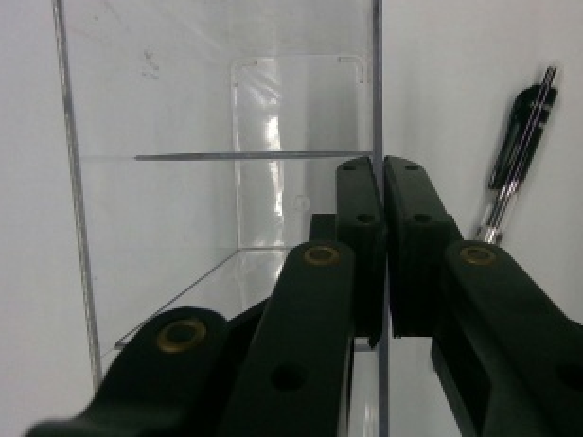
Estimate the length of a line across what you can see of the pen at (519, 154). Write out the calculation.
Real size: about 1.3 cm
Edges: (503, 148), (531, 159)
Apparent size = sqrt((531 - 503)^2 + (159 - 148)^2) = 30 px
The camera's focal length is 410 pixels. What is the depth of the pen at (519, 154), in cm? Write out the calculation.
Distance from the camera = focal length * real size / apparent size = 410 * 1.3 / 30 = 17.8 cm
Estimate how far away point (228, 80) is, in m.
0.220
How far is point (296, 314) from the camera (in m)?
0.062
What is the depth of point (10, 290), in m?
0.270
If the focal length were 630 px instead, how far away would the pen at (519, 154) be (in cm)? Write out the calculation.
Distance from the camera = focal length * real size / apparent size = 630 * 1.3 / 30 = 27.3 cm
